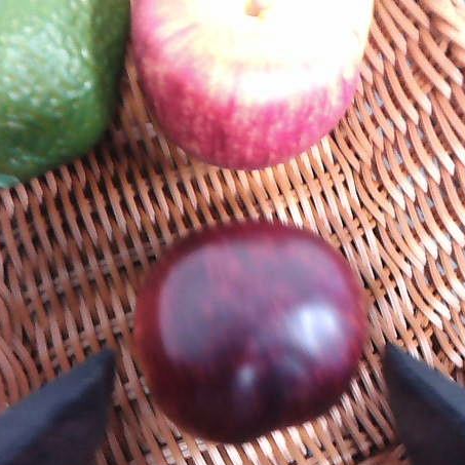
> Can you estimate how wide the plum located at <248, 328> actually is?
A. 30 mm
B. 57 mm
B. 57 mm
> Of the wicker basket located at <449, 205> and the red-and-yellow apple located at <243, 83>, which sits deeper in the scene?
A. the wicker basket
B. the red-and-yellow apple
A. the wicker basket
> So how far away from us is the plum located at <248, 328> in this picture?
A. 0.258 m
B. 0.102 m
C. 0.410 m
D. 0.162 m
B. 0.102 m
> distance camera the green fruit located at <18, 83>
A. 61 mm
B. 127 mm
B. 127 mm
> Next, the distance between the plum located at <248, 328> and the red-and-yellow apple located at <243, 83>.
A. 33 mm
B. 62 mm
B. 62 mm
